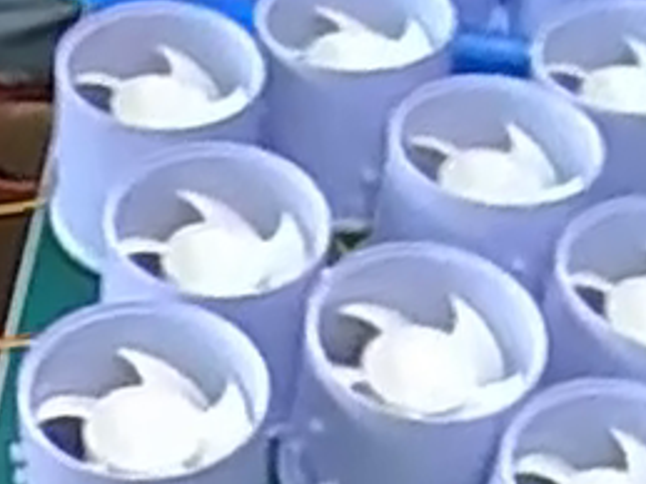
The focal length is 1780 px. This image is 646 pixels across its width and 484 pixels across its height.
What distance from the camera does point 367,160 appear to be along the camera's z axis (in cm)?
46.3

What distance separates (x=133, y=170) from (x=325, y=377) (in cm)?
7.7

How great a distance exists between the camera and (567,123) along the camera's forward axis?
448 millimetres

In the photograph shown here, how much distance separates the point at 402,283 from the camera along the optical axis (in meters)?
0.399

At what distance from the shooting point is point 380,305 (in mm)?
400

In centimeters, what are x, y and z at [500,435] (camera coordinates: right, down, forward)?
(3.7, 4.0, 36.8)

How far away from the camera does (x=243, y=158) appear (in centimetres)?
42.6

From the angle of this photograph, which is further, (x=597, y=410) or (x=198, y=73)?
(x=198, y=73)

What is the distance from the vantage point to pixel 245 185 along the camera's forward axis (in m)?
0.427

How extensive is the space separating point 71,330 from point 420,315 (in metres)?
0.078

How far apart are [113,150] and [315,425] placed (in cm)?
9.4

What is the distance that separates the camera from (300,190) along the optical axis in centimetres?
42.4

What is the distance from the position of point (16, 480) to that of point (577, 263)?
0.138 m

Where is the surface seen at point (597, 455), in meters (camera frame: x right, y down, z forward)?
(0.058, 0.045, 0.374)

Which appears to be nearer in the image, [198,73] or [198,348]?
[198,348]

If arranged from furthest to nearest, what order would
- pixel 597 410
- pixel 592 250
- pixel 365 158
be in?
pixel 365 158, pixel 592 250, pixel 597 410

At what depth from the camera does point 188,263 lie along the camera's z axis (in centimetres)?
42.2

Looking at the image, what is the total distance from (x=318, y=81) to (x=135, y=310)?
0.093 m

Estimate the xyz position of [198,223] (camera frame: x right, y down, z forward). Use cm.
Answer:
(-3.0, -0.4, 42.5)

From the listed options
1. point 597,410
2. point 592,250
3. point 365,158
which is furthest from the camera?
point 365,158

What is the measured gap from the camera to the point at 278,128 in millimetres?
456
